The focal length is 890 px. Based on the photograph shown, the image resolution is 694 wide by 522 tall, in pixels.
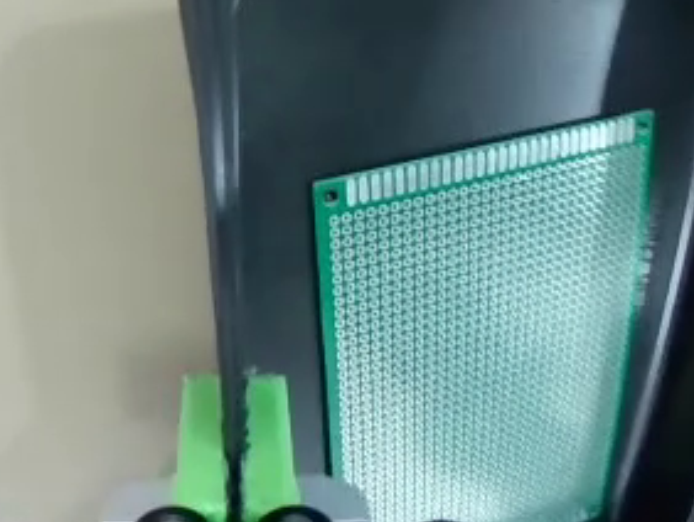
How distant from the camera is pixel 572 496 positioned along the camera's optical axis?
22.2 cm

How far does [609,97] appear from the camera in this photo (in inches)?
6.62

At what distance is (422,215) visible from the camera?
0.538 feet

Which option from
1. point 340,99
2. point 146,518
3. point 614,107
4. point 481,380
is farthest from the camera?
point 481,380

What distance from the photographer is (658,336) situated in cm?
20.4

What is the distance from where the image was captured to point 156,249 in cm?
17.0

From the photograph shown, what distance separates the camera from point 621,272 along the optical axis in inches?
7.48

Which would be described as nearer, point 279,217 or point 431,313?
point 279,217

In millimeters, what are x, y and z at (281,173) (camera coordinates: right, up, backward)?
(-11, 15, -150)

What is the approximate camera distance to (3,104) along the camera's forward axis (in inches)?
5.85

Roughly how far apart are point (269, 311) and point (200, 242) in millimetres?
22

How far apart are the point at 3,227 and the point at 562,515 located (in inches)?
6.19

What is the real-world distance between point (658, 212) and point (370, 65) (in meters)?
0.079

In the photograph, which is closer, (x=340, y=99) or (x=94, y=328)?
(x=340, y=99)

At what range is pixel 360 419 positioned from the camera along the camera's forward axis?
18.3cm

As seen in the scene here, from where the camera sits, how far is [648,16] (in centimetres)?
16.3

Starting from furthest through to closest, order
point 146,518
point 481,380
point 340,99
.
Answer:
point 481,380 > point 340,99 > point 146,518

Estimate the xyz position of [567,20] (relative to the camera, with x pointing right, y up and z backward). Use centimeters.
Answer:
(4.2, 4.3, -15.7)

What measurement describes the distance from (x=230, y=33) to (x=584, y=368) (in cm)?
12.9

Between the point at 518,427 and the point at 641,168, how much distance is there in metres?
0.065

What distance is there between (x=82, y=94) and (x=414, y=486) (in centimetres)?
11.3

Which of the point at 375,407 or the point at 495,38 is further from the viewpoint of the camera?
the point at 375,407

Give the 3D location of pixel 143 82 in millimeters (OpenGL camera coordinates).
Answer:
(-36, 32, -154)
